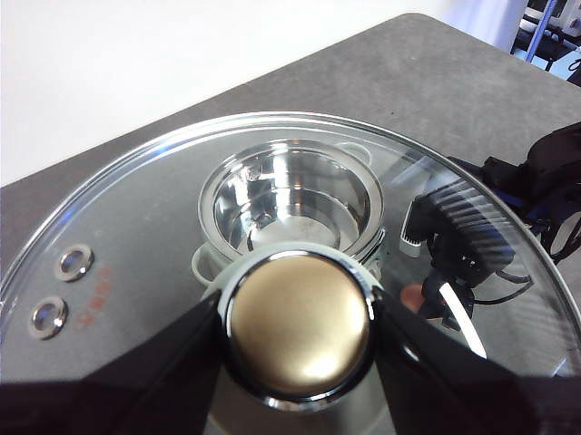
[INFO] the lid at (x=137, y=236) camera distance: 19.8 cm.
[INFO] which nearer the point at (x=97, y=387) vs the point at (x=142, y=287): The point at (x=97, y=387).
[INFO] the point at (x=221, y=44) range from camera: 85.5 cm.
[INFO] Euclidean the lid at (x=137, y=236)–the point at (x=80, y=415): 15.2 cm.
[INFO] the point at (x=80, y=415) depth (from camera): 5.5 cm.
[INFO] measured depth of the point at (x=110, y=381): 7.8 cm.
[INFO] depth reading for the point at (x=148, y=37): 74.8 cm.
